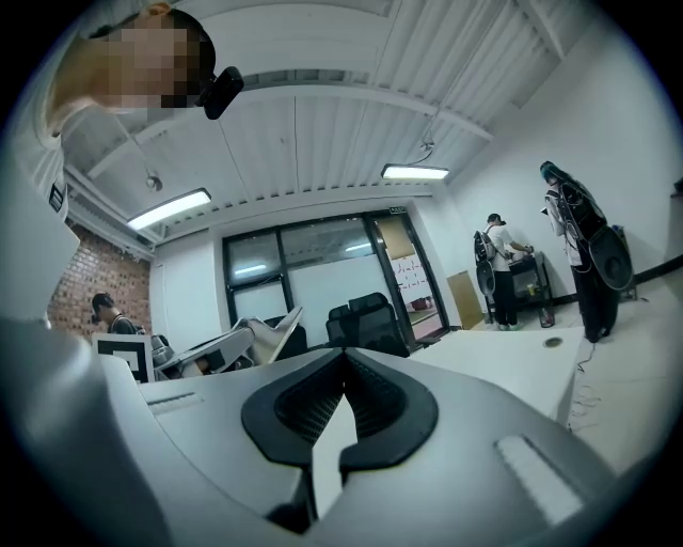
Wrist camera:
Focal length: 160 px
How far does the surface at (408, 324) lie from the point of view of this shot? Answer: 255.0 centimetres
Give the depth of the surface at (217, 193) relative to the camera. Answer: 177.0 centimetres
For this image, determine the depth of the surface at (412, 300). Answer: 269.1 centimetres
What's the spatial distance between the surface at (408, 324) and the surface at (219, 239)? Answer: 341.6 centimetres
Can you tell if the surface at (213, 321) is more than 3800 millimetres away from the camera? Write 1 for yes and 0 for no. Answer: 0
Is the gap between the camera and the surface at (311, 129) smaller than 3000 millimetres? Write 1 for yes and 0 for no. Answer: 1
